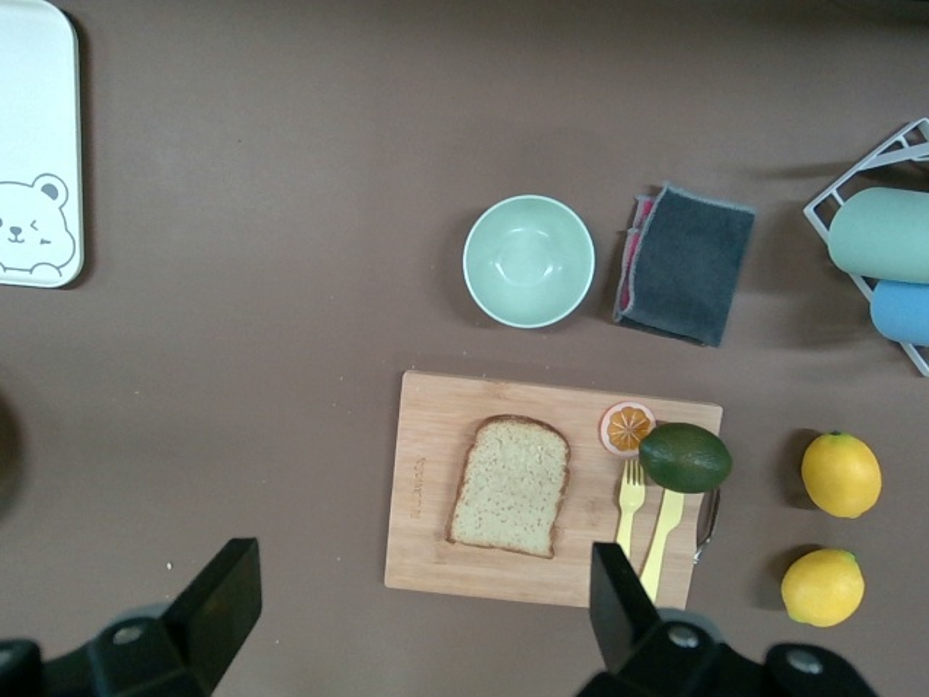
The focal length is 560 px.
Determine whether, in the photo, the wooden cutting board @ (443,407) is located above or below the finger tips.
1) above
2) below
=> 1
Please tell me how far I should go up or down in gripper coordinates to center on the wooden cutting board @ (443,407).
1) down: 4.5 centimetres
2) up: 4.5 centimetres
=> 1
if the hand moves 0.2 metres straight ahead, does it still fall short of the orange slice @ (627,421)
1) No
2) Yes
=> 2
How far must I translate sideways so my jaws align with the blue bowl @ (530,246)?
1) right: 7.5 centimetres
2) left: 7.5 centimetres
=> 1
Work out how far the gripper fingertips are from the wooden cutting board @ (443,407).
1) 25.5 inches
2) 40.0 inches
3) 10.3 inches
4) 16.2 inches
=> 4
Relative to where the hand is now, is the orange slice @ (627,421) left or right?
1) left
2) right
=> 2
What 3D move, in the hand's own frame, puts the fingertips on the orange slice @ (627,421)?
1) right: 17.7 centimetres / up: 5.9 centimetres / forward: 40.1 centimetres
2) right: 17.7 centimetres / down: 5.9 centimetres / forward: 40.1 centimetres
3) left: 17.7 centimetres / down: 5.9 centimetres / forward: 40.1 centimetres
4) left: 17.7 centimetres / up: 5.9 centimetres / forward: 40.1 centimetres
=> 2
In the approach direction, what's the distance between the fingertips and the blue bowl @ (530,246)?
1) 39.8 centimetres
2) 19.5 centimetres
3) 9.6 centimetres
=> 1
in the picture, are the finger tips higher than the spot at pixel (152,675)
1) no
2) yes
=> 2
